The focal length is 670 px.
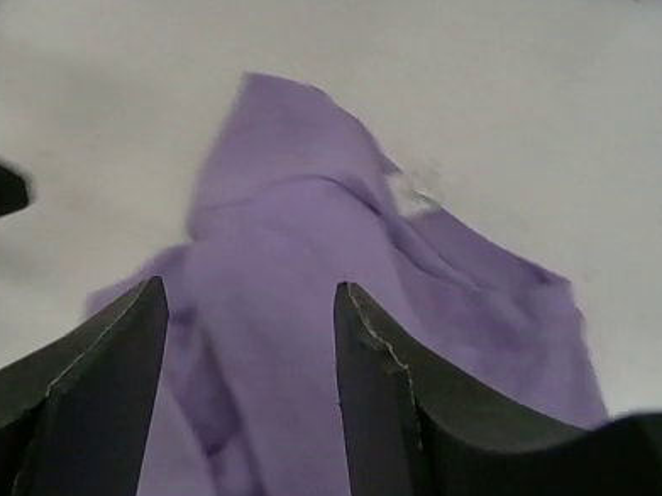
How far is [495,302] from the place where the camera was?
0.340 meters

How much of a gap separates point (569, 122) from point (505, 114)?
35mm

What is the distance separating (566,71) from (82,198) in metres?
0.294

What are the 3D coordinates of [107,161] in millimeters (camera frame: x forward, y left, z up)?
(397, 138, 53)

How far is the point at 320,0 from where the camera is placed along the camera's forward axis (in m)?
0.429

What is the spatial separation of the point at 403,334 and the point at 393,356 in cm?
1.4

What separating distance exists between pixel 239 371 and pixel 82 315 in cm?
11.7

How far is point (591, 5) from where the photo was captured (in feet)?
1.327

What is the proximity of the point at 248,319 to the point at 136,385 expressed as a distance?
0.581 feet

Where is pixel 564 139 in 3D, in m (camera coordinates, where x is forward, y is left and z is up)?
(0.371, -0.127, 0.059)

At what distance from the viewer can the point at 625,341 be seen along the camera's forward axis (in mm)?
326

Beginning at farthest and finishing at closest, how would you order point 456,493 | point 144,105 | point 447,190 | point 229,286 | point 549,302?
1. point 144,105
2. point 447,190
3. point 549,302
4. point 229,286
5. point 456,493

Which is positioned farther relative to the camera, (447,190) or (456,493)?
(447,190)

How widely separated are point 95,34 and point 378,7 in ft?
0.633

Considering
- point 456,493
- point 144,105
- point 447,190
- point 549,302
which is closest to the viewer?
point 456,493

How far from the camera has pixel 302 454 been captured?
0.294 metres

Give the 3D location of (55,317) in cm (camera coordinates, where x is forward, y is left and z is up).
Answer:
(35.9, 15.4, -3.9)

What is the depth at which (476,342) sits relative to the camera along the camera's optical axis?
332 millimetres

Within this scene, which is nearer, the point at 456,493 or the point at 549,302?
the point at 456,493

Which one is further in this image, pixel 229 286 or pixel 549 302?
pixel 549 302

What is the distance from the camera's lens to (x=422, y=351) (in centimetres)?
10.7

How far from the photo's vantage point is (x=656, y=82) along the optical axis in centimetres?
38.0

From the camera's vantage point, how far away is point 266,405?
0.962 ft
